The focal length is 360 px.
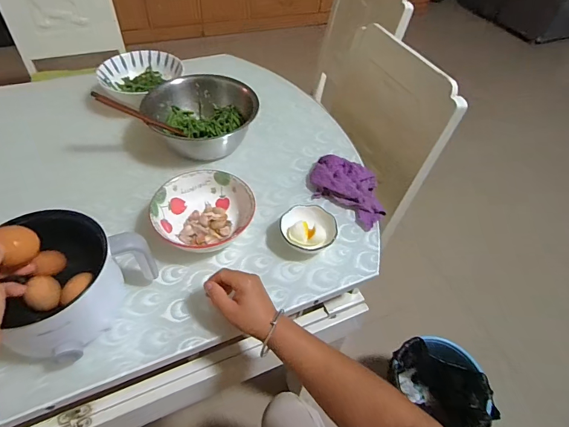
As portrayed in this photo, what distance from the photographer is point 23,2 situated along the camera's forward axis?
134.8 centimetres

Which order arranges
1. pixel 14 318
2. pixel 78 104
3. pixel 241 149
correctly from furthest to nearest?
1. pixel 78 104
2. pixel 241 149
3. pixel 14 318

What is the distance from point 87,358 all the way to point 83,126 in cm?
69.7

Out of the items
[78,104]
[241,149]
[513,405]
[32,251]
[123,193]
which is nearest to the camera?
[32,251]

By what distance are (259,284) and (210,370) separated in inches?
7.89

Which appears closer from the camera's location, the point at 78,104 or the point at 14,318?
the point at 14,318

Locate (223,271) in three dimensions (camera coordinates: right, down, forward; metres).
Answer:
(-0.089, 0.085, 0.526)

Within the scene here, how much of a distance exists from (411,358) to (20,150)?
49.75 inches

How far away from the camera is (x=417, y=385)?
3.793 feet

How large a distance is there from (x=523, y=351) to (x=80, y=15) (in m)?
2.03

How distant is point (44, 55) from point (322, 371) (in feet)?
5.50

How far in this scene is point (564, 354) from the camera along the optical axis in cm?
103.0

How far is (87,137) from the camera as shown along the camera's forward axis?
0.99 metres

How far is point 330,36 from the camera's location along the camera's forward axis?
1466 millimetres

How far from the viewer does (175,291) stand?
1.984ft

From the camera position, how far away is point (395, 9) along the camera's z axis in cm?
111.6

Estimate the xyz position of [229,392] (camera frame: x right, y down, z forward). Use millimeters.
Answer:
(-169, 555, 1124)

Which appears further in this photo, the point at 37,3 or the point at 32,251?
the point at 37,3

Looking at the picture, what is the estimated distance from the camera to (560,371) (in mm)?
1038

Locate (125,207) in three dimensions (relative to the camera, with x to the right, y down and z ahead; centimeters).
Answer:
(-31.6, -1.3, 71.9)

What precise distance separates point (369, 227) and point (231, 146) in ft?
1.16

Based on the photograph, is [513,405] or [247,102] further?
[513,405]

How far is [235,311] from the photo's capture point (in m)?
0.50
